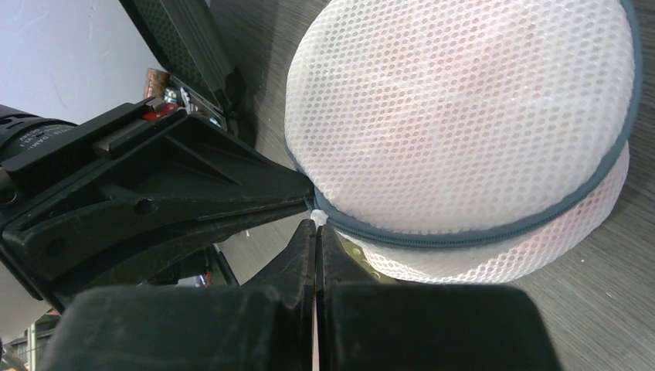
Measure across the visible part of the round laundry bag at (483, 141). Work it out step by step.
True size ≈ 14.5 cm
Edge pixels: (286, 141), (626, 141)
Size in the image = 626 - 286 = 340 px
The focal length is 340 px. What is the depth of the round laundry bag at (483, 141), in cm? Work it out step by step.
Depth = focal length · true size / size in the image = 340 · 14.5 / 340 = 14.5 cm
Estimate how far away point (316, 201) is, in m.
0.17
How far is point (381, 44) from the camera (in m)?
0.17
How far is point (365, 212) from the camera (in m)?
0.15
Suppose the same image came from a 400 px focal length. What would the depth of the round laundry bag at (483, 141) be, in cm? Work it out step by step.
Depth = focal length · true size / size in the image = 400 · 14.5 / 340 = 17.1 cm
